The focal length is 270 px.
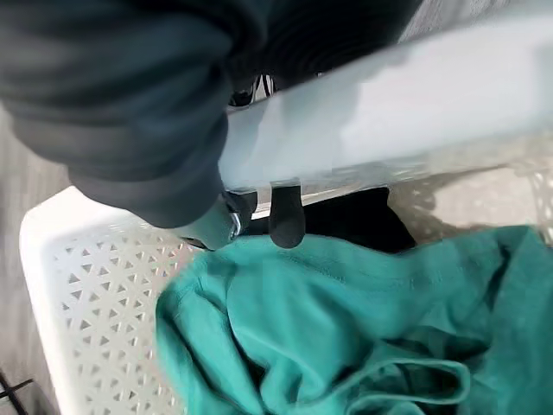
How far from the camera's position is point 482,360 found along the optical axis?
134 mm

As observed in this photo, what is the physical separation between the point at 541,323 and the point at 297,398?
0.127 m

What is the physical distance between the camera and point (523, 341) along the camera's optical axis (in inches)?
5.14

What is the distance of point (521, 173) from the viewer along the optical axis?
5.95 inches

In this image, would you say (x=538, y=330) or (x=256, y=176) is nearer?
(x=256, y=176)

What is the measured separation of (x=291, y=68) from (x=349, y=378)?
5.88 inches

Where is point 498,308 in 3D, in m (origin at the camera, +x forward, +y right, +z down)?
(0.138, 0.119, 0.045)

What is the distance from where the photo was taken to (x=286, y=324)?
156mm

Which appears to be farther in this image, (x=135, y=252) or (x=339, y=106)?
(x=135, y=252)

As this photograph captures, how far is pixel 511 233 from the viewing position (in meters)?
0.146

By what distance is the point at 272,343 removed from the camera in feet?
0.507

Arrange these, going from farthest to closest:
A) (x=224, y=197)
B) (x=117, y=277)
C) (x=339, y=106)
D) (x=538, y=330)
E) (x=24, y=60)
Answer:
(x=117, y=277) > (x=538, y=330) > (x=224, y=197) > (x=339, y=106) > (x=24, y=60)

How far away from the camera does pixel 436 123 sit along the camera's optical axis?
54mm

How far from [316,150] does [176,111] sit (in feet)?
0.111

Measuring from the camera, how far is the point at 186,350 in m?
0.177

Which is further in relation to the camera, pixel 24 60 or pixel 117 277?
pixel 117 277

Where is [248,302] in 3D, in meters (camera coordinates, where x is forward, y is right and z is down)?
(0.165, -0.009, 0.049)

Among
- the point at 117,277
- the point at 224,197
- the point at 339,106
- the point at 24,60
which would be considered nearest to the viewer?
the point at 24,60

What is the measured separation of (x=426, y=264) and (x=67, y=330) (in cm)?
20.2

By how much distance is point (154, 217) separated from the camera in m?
0.070

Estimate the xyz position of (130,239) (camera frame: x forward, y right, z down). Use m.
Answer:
(0.178, -0.087, 0.012)

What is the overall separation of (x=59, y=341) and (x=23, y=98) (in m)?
0.157

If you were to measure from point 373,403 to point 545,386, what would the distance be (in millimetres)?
80
